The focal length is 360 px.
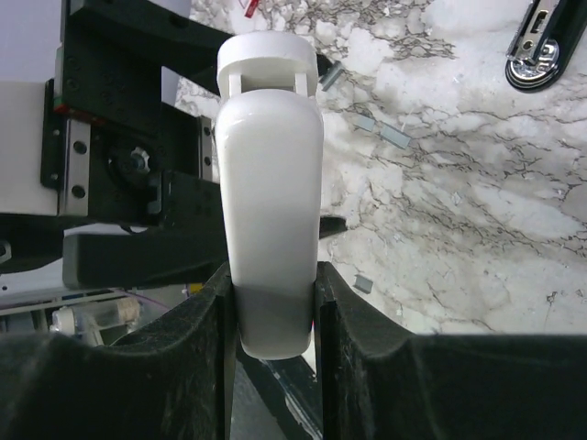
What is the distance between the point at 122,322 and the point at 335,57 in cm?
81.9

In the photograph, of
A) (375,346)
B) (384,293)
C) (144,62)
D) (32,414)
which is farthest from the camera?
(384,293)

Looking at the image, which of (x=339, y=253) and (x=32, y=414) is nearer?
(x=32, y=414)

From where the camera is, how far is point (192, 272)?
16.7 centimetres

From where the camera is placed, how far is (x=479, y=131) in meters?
0.285

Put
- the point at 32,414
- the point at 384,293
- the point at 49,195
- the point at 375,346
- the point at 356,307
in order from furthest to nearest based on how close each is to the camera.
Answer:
the point at 384,293
the point at 49,195
the point at 356,307
the point at 375,346
the point at 32,414

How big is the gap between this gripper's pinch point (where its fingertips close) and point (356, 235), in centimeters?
24.8

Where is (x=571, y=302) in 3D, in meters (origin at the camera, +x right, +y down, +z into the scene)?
(0.189, 0.056, 0.244)

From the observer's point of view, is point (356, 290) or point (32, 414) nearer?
point (32, 414)

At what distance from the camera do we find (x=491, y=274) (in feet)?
0.930

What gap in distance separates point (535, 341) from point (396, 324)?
0.159ft

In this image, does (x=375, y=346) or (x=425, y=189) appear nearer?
(x=375, y=346)

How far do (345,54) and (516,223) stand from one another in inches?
9.53

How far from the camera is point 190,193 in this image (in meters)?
0.198

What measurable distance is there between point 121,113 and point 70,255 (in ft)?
0.241

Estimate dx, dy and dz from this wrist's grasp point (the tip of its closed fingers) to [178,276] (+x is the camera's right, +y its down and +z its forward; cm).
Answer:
(-4.7, 0.7, 1.6)

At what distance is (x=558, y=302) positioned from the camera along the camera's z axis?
25.0 centimetres

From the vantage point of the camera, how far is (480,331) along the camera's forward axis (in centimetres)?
29.2

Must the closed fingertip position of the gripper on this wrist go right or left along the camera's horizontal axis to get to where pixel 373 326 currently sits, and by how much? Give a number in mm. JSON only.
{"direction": "right", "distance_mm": 24}

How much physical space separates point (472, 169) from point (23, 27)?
0.704 metres

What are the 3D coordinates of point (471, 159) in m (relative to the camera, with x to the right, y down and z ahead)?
(0.143, -0.050, 0.290)

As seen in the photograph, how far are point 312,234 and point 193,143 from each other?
14.3 cm

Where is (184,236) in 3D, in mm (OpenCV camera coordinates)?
(-49, 7, 160)

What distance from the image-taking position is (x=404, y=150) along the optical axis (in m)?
0.337

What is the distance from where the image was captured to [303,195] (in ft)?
0.322

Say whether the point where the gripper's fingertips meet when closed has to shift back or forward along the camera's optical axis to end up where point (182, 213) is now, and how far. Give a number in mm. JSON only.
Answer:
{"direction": "forward", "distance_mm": 43}

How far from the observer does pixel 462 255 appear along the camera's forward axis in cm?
30.0
